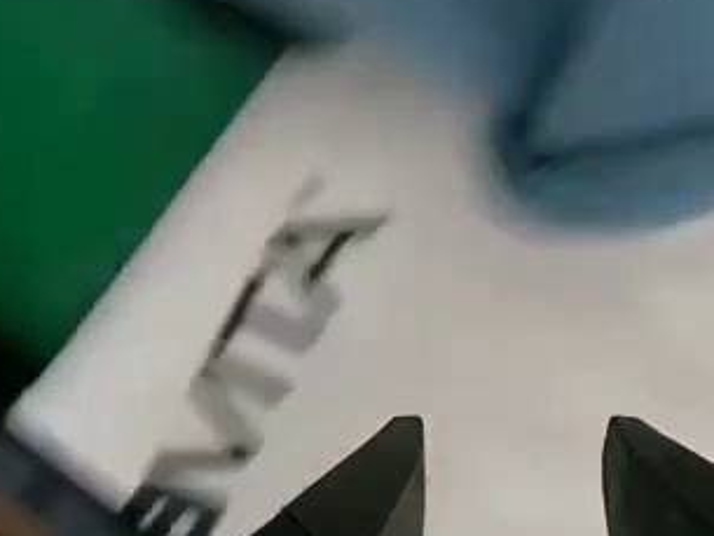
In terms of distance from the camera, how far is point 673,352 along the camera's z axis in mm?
174

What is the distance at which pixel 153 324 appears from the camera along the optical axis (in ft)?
0.547

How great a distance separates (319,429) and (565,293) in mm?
64

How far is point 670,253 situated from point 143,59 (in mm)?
122

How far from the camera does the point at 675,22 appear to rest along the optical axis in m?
0.148

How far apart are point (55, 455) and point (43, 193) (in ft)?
0.194

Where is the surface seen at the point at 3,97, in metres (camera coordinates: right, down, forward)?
(-0.075, -0.036, 0.170)

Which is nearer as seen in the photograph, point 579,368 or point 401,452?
point 401,452

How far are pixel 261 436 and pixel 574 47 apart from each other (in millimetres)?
107

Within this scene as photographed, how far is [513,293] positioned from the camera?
168 mm

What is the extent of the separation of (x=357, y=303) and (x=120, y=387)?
0.055 m

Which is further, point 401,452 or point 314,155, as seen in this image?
point 314,155

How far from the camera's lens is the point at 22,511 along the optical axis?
0.179 metres

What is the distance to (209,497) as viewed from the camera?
0.580ft

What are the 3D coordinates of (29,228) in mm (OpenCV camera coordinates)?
(-74, -9, 180)

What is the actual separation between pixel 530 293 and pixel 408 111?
0.160ft

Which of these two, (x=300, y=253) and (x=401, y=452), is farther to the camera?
(x=300, y=253)

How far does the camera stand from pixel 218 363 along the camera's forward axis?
0.170 meters

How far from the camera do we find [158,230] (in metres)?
0.162

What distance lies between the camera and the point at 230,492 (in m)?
0.177

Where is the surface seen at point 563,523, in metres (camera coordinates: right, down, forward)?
(0.054, 0.067, 0.191)
